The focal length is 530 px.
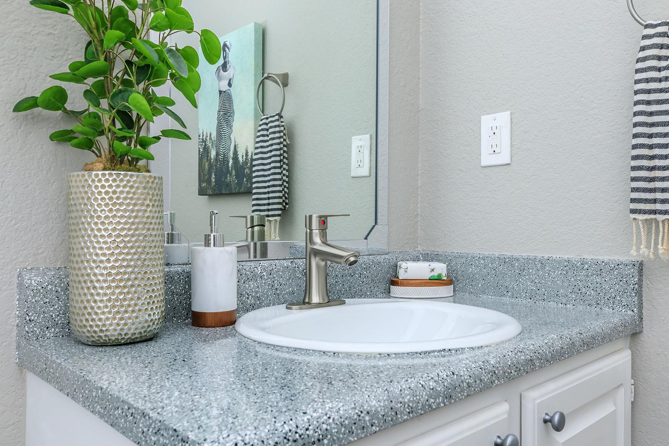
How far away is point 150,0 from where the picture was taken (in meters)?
0.80

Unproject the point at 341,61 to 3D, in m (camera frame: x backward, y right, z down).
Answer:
(-1.33, 0.02, -0.40)

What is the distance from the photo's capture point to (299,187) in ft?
4.03

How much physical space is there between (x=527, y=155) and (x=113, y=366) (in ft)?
3.19

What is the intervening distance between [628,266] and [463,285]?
1.31ft

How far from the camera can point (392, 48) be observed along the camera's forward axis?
143 cm

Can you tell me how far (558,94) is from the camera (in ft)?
3.84

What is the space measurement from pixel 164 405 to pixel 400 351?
0.31 meters

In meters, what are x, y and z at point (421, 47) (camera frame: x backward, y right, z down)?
(-1.49, 0.24, -0.49)

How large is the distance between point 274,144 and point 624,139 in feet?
2.40

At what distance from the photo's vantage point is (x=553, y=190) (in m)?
1.17

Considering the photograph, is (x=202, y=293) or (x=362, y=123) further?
(x=362, y=123)

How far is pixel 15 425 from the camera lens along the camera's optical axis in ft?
2.63

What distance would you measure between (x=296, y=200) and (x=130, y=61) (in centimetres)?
51

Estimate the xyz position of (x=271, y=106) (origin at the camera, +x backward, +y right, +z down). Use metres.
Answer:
(-1.17, -0.14, -0.25)

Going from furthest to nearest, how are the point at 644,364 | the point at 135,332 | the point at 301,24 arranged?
the point at 301,24, the point at 644,364, the point at 135,332

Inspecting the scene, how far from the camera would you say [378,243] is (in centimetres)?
138

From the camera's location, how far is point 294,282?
3.64ft

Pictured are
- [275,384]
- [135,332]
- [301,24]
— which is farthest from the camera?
[301,24]

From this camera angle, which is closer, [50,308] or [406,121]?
[50,308]

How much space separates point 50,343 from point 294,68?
2.47 ft

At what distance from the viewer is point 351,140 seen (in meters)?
1.35

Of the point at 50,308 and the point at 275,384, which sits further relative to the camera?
the point at 50,308
